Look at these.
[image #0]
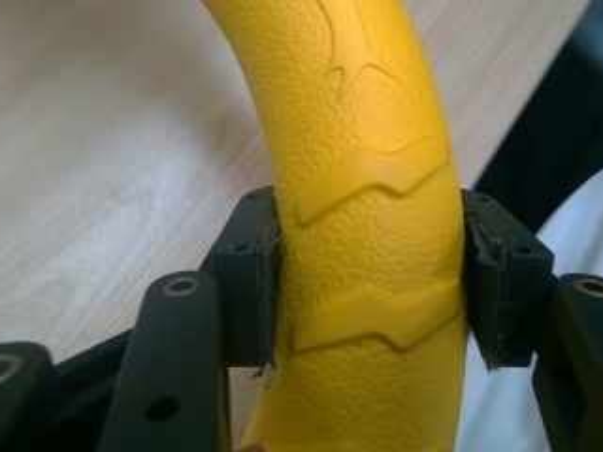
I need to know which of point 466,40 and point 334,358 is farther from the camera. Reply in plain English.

Point 466,40 is farther.

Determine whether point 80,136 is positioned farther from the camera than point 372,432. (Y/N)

Y

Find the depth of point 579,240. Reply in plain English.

Maybe 7 in.

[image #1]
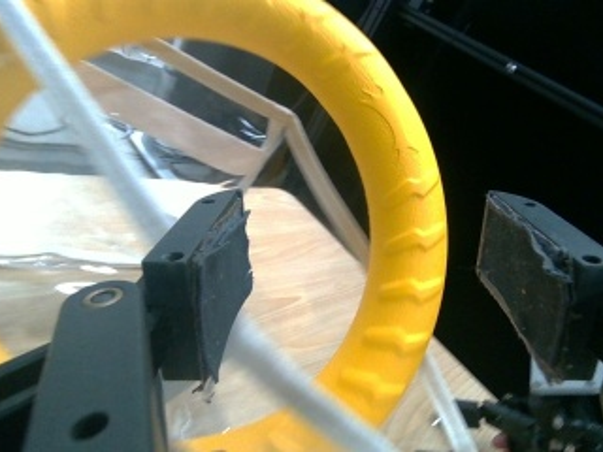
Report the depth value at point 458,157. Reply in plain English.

Approximately 47 in.

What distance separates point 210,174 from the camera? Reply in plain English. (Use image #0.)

Looks like 6 in.

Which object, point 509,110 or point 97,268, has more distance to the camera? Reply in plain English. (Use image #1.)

I think point 509,110.

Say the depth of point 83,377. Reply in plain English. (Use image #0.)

Estimated at 3 in.

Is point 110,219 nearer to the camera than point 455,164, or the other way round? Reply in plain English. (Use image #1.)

Point 110,219.

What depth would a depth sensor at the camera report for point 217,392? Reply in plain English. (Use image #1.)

Roughly 12 in.

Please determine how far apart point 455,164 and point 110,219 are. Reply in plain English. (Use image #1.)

About 41 in.

